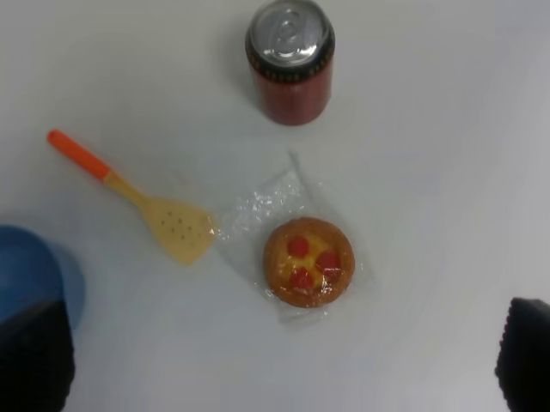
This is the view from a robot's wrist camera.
distance camera the point at (120,281)
In cm, please. Leave out the unit.
=> 44.6
How far off is the pastry at pixel (308,261) from whoever took this picture in cm? Leave out the unit.
=> 41.1
how far is it the point at (473,122) to the pastry at pixel (308,261)
In cm, please. Leave out the unit.
=> 19.3
Estimate how far from the lens the point at (140,179) is. In cm, please. Leave out the unit.
=> 46.3
How far into the scene is the point at (363,331), counting from the camera in cm? Leave out the unit.
=> 42.9
what's the real distance the point at (140,179) to the point at (254,106)
In cm, please. Leave out the unit.
=> 12.1
